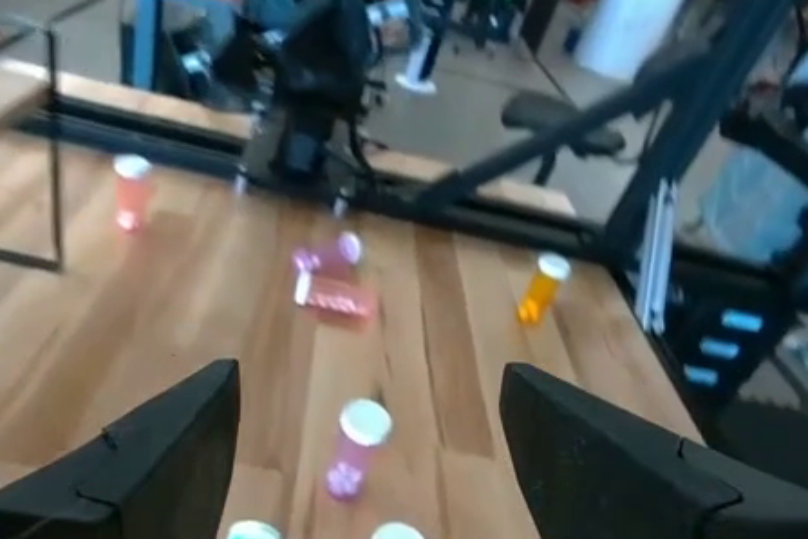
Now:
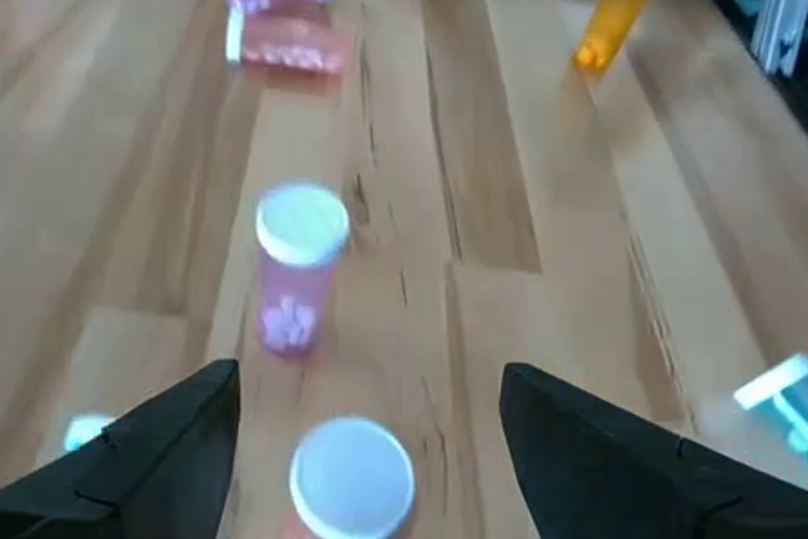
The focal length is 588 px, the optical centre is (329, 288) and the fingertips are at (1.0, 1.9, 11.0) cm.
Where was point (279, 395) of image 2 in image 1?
[338, 523]
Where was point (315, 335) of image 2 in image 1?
[360, 488]
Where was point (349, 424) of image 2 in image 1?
[391, 526]
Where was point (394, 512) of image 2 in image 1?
out of view
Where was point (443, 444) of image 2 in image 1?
out of view
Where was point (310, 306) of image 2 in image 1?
[358, 469]
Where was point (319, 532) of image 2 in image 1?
out of view
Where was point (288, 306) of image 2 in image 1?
[343, 469]
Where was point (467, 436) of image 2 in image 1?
out of view
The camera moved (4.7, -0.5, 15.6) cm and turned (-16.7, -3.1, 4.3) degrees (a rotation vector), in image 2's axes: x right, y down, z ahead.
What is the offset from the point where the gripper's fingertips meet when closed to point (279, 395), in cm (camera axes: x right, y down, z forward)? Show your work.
Same point in image 1: (338, 523)
Lens distortion: small
With the camera's turn undone = (338, 523) rotated by (16.7, 3.1, -4.3) degrees = (379, 338)
Shift in x = 379 − 279 = 100 px
Pixels from centre = 379 − 329 = 50 px
Depth = (focal length × move right − pixels from centre × move ahead) / shift = (588 × 4.7 − 50 × 15.6) / 100 = (2763.6 − 780) / 100 = 1983.6 / 100 = 19.8 cm
Right of the camera = (x − centre x) × depth / focal length = (279 − 329) × 19.8 / 588 = -1.7 cm
Down from the camera = (y − centre y) × depth / focal length = (395 − 288) × 19.8 / 588 = 3.6 cm
From the fingertips = (right, down, depth) − fingertips = (-1.7, 3.6, 19.8) − (1.0, 1.9, 11.0) = (-2.7, 1.7, 8.8) cm
Would closing now pinch that exact spot? no
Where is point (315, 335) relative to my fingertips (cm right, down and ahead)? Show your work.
Same point in image 1: (360, 488)
Lens distortion: small
With the camera's turn undone = (360, 488) rotated by (16.7, 3.1, -4.3) degrees = (398, 306)
Shift in x = 398 − 315 = 83 px
Pixels from centre = 398 − 329 = 69 px
Depth = (focal length × move right − pixels from centre × move ahead) / shift = (588 × 4.7 − 69 × 15.6) / 83 = (2763.6 − 1076.4) / 83 = 1687.2 / 83 = 20.3 cm
Right of the camera = (x − centre x) × depth / focal length = (315 − 329) × 20.3 / 588 = -0.5 cm
Down from the camera = (y − centre y) × depth / focal length = (335 − 288) × 20.3 / 588 = 1.6 cm
From the fingertips = (right, down, depth) − fingertips = (-0.5, 1.6, 20.3) − (1.0, 1.9, 11.0) = (-1.5, -0.3, 9.3) cm
Would closing now pinch that exact spot? no
